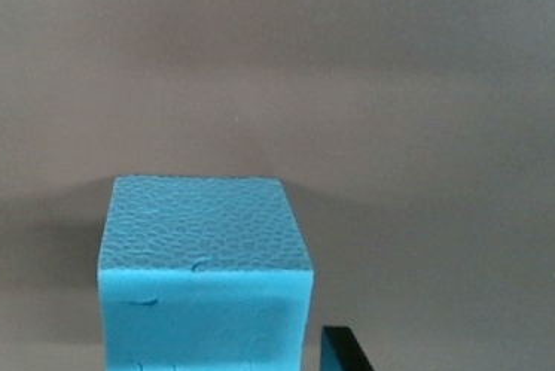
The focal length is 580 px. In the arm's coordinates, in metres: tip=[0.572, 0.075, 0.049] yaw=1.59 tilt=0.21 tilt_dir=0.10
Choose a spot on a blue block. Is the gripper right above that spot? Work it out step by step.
Blue block: pixel (203, 313)
Spot straight below the gripper: (156, 338)
Error right in the image ≈ 0.013 m
Error up in the image ≈ 0.010 m
Image right, in the arm's axes = (cos(yaw), sin(yaw)) = (cos(1.59), sin(1.59)) = (-0.019, 1.000)
Image up, in the arm's axes = (-sin(yaw), cos(yaw)) = (-1.000, -0.019)
Move = error right * image right + error up * image up = 0.013 * (-0.019, 1.000) + 0.010 * (-1.000, -0.019) = (-0.010, 0.013) m
New position = tip + move = (0.572, 0.075) + (-0.010, 0.013) = (0.562, 0.088) m
Length of the move = sqrt((-0.010)^2 + 0.013^2) = 0.016 m
Lined up (within 0.02 m)? 0.016 < 0.02, so yes
